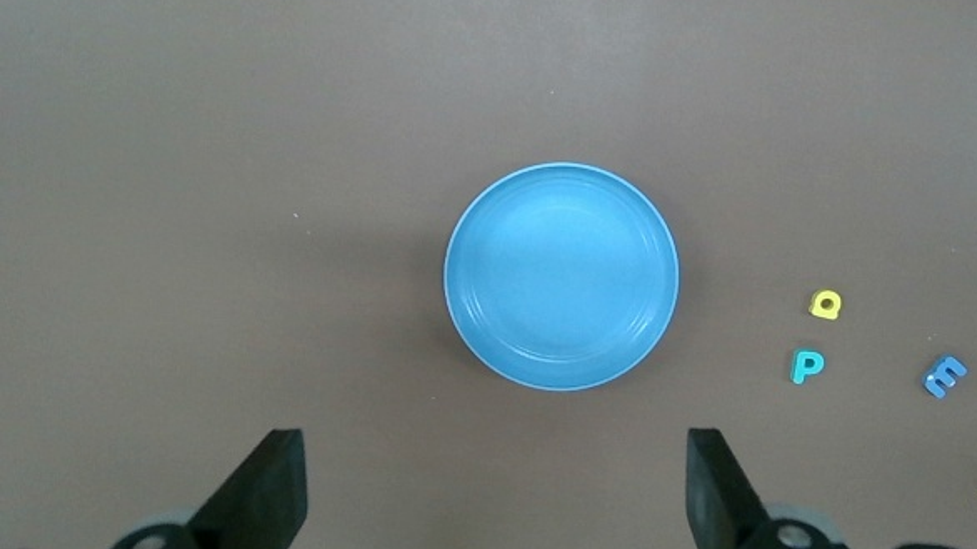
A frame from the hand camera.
To center on the blue plate located at (564, 276), the arm must translate right.
The distance from the camera to the blue plate located at (564, 276) is 22 inches.
